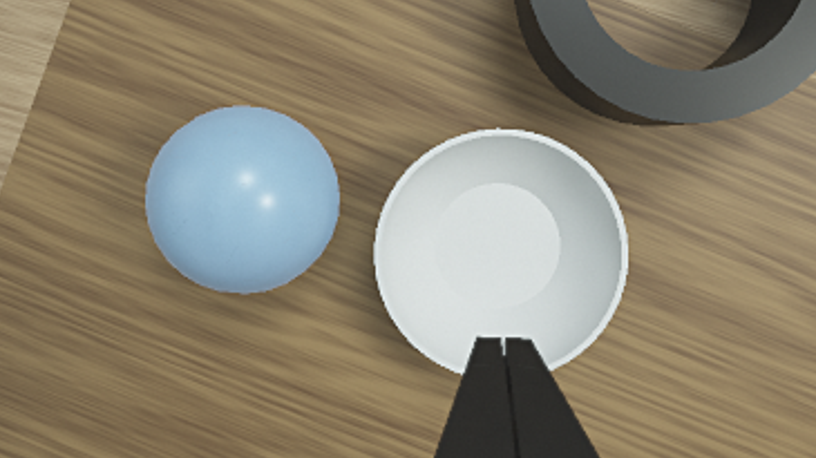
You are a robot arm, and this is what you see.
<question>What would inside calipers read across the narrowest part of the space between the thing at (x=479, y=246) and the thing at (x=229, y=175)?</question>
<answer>15 millimeters.</answer>
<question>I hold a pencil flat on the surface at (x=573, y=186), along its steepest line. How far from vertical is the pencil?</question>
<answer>38 degrees.</answer>
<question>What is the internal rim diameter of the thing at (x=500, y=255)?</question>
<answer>86 millimeters.</answer>
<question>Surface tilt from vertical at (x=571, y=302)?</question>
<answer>42 degrees.</answer>
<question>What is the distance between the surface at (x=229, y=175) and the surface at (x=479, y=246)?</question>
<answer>104 millimeters.</answer>
